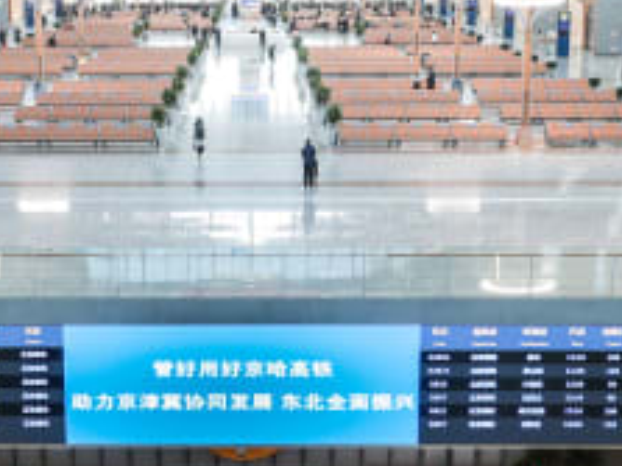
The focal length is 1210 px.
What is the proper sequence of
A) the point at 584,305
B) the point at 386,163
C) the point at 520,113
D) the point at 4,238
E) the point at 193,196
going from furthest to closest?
the point at 520,113
the point at 386,163
the point at 193,196
the point at 4,238
the point at 584,305

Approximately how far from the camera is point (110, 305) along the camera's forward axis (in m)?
11.8

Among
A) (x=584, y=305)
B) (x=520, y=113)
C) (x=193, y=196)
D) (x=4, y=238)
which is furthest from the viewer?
(x=520, y=113)

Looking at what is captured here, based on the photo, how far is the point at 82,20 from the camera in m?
54.7

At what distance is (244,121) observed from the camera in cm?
2585

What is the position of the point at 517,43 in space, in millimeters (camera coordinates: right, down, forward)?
(8320, -7678, 48891)

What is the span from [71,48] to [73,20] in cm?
1272

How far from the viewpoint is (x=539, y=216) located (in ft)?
53.4

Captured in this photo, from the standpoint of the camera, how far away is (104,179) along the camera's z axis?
61.6 ft

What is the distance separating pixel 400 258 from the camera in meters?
12.1

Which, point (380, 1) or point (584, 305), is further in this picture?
point (380, 1)

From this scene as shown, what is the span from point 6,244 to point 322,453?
544cm

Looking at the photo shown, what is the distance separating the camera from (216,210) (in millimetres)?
16266

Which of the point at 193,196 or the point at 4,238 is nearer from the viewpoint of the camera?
the point at 4,238

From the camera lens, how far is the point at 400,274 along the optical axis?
39.3 ft

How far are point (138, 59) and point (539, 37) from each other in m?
20.1

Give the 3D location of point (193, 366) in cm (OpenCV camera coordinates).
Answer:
(-117, 132, 1203)

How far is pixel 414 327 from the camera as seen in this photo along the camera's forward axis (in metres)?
12.1

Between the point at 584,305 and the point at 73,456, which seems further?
the point at 73,456

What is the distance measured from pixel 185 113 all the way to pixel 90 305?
607 inches

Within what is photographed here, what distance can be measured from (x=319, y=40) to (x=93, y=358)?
4048 cm

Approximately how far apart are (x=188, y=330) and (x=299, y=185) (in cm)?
678

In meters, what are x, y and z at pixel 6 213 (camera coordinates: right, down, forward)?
(-4.12, -0.27, 16.24)
